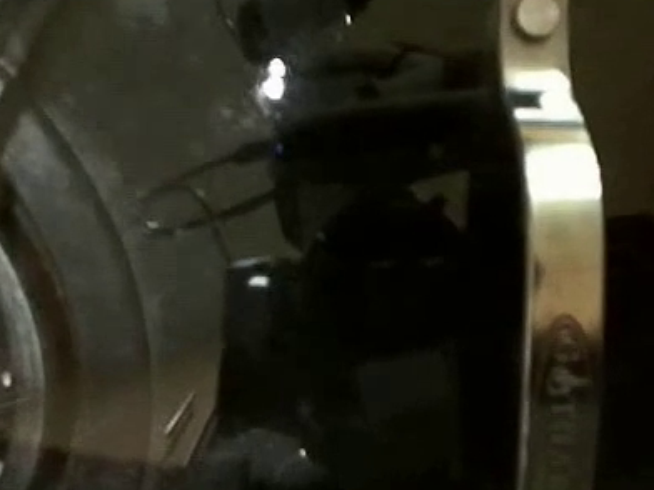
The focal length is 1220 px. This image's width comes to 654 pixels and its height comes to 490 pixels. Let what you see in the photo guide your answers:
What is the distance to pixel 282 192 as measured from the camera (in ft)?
0.802

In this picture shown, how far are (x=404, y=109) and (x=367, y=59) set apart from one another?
0.46 inches

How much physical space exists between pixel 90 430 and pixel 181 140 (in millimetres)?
62

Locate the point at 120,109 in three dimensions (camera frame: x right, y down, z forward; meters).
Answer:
(-0.040, -0.026, 0.240)

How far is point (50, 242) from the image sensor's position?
0.242 metres

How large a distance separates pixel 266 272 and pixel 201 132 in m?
0.030

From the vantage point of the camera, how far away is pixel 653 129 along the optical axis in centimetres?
24.6

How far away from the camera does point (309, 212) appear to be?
24.5cm

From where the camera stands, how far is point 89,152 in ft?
0.790

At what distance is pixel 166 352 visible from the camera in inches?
9.83

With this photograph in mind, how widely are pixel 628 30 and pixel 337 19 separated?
5.6cm

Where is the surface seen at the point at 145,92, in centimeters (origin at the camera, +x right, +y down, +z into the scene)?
(-3.5, -2.9, 24.0)

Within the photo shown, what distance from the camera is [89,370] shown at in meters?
0.247

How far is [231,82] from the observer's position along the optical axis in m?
0.240
